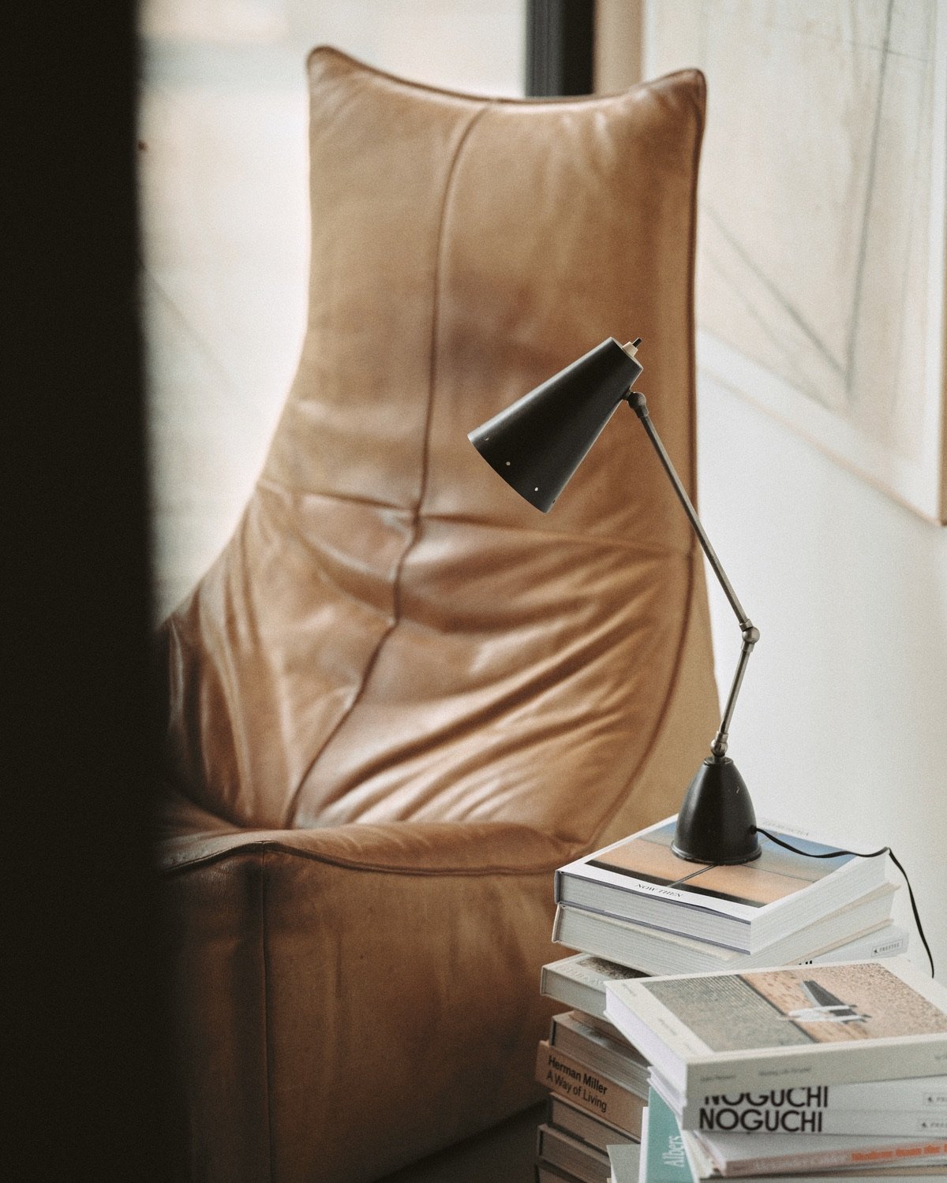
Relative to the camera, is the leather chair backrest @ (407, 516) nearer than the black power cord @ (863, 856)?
no
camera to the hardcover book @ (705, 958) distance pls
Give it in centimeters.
156.8
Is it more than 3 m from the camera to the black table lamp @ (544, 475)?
no
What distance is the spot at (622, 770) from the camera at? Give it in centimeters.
198.9
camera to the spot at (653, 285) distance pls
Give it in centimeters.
214.2
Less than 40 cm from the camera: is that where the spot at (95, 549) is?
no
